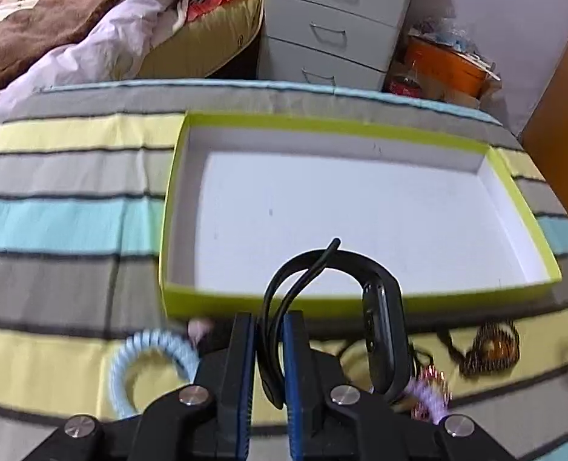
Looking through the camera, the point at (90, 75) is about 0.476 metres away.
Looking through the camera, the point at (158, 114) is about 0.309 metres away.
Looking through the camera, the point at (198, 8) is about 0.777 metres away.
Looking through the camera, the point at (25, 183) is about 0.238 metres away.
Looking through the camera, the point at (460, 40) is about 1.089 metres away.
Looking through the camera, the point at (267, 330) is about 0.121 metres away.
